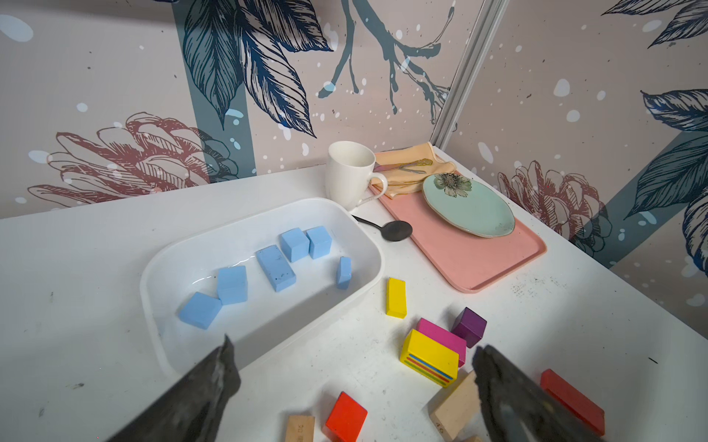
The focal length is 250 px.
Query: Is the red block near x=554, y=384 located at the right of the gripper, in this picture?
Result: Yes.
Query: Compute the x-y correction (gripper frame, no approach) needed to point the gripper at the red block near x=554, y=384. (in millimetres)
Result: Right: 241 millimetres, down: 213 millimetres.
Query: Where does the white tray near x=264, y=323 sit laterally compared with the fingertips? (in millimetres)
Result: Left: 104 millimetres.
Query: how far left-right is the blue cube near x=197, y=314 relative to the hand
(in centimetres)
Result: Left: 17.0 centimetres.
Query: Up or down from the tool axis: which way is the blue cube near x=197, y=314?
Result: Down.
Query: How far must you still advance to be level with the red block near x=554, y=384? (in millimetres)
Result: 116 millimetres.
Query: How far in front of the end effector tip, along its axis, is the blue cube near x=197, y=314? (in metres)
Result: 0.136 metres.
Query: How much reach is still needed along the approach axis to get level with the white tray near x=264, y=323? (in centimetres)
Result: 14.7 centimetres.
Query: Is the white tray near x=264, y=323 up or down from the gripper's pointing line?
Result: Down.
